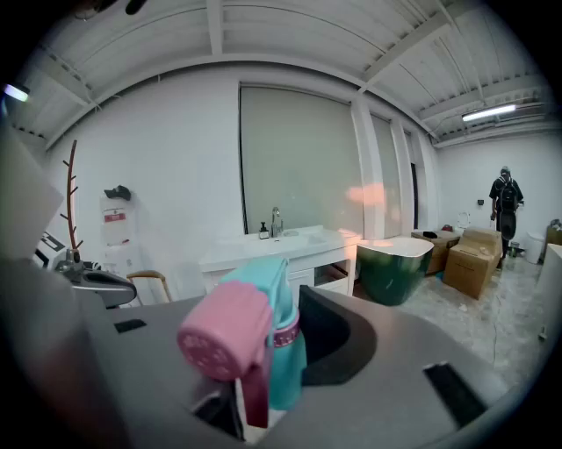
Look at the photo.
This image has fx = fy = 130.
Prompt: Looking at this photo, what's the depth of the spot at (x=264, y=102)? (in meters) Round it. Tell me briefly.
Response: The spot at (x=264, y=102) sits 1.22 meters from the camera.

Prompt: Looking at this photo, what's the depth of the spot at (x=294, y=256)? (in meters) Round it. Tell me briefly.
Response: The spot at (x=294, y=256) sits 0.73 meters from the camera.

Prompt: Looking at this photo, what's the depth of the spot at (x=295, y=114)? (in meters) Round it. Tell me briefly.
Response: The spot at (x=295, y=114) sits 1.32 meters from the camera.

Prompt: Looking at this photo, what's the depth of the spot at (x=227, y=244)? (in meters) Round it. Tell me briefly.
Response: The spot at (x=227, y=244) sits 1.04 meters from the camera.

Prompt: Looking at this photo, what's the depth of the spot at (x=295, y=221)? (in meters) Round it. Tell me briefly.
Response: The spot at (x=295, y=221) sits 1.38 meters from the camera.

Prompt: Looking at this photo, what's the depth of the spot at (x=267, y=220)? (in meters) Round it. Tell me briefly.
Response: The spot at (x=267, y=220) sits 1.30 meters from the camera.

